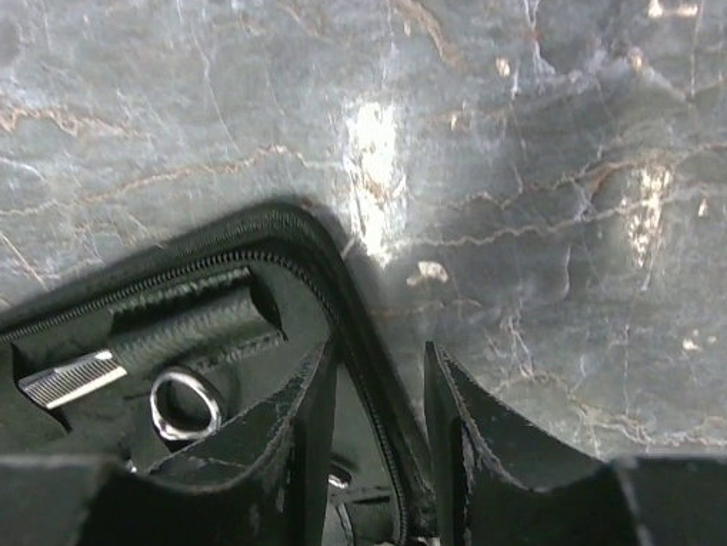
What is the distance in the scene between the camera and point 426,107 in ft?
0.428

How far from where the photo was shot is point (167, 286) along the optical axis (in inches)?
6.38

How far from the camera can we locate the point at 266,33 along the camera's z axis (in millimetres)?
137

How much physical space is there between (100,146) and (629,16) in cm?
14.1

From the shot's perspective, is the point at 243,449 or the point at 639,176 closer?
the point at 243,449

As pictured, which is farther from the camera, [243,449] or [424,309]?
[424,309]

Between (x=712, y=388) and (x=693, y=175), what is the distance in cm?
5.2

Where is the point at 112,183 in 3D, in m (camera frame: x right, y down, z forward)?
(-0.074, -0.026, 0.167)

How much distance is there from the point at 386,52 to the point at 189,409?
119mm

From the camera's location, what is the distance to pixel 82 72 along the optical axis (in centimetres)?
15.8

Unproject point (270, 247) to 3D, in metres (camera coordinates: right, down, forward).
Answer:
(-0.024, -0.007, 0.148)

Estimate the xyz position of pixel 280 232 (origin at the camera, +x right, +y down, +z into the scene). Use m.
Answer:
(-0.022, -0.011, 0.149)

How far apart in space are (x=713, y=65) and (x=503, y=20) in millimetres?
43

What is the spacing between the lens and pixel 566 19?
0.115m

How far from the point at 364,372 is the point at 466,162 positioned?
0.061 meters

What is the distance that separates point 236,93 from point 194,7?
0.022m

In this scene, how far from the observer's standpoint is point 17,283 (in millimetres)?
195

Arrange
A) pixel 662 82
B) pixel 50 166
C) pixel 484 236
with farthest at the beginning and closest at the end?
pixel 50 166
pixel 484 236
pixel 662 82

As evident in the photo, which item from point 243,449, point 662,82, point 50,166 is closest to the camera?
point 243,449

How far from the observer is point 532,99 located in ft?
0.401

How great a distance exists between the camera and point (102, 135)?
163 millimetres

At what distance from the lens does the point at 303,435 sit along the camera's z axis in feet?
0.307
